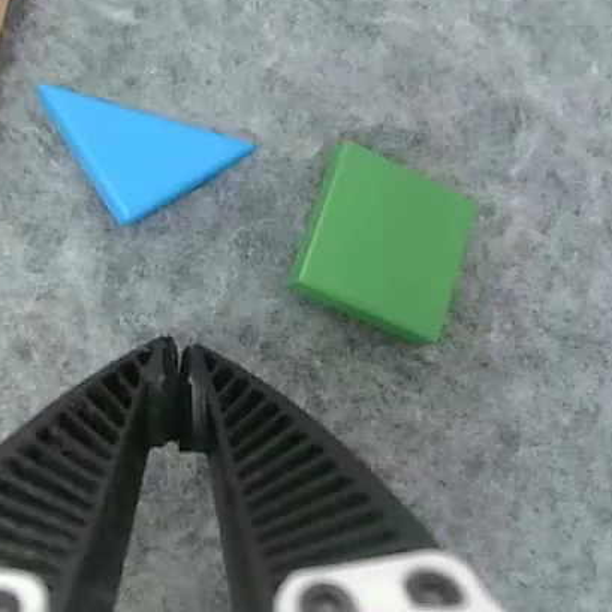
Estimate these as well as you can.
Query: After mirroring the image left-to-right, would the light blue triangle sit to the left or right of the green square?
Result: right
Query: To push the green square closer to the light blue triangle, which way in the camera image should the gripper shove it, left or right?
Result: left
Query: In a NumPy image array indexed as img[row, col] with row 0 at the top, is the row index of the green square larger than that of the light blue triangle?
Result: yes
